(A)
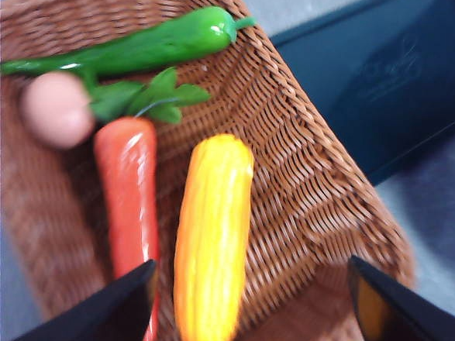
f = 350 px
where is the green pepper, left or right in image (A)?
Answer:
Left.
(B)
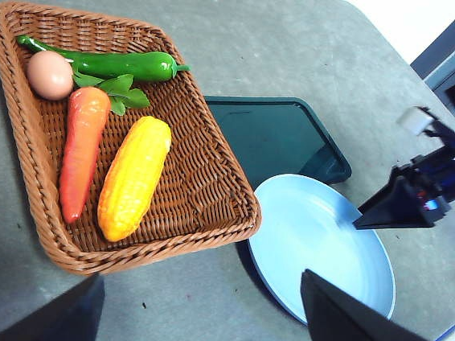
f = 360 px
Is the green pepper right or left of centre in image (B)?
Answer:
Left.
